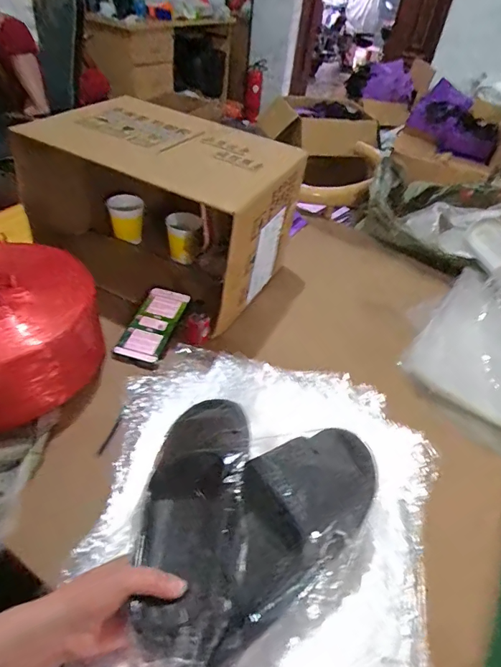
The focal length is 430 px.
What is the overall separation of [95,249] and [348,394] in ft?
1.964

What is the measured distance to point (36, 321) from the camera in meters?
0.529

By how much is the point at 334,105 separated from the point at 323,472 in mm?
2539

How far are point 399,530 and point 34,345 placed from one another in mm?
484

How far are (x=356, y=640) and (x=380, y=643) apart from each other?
0.078ft

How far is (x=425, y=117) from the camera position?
216.2cm

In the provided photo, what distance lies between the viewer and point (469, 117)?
2.207 meters

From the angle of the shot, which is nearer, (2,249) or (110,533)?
(110,533)

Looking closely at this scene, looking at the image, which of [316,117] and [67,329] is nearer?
[67,329]

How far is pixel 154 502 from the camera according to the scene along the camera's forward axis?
0.462m

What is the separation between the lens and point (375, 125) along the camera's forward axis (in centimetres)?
255.3

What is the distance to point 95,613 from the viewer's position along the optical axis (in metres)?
0.374

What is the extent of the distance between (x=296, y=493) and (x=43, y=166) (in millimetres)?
703

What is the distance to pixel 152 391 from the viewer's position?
0.617m

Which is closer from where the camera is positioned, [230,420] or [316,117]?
[230,420]

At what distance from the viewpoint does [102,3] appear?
2.044 metres

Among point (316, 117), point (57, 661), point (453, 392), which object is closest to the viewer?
point (57, 661)

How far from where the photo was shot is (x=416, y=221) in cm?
110.0

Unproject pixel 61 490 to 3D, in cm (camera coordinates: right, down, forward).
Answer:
(-29.1, 24.1, 65.6)

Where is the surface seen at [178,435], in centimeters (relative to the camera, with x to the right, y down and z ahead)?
(-8.3, 11.8, 49.3)

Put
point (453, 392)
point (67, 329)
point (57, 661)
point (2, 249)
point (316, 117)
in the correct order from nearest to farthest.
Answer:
point (57, 661) < point (67, 329) < point (2, 249) < point (453, 392) < point (316, 117)

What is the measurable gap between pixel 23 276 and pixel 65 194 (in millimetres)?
338

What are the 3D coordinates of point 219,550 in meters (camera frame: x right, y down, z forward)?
(-0.030, 0.205, 0.403)
